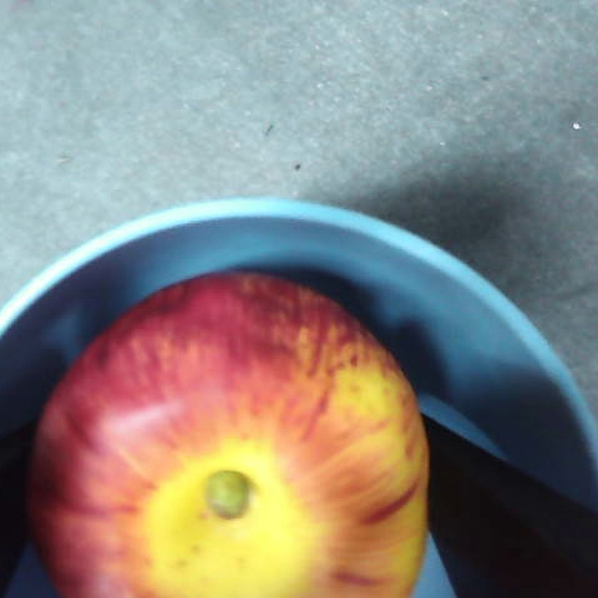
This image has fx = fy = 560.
gripper to the blue bowl near x=197, y=238 move?? left right up down fwd back
In millimetres, please. Answer in JSON. Positive means right and up and forward.
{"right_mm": -7, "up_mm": 45, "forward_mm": -2}
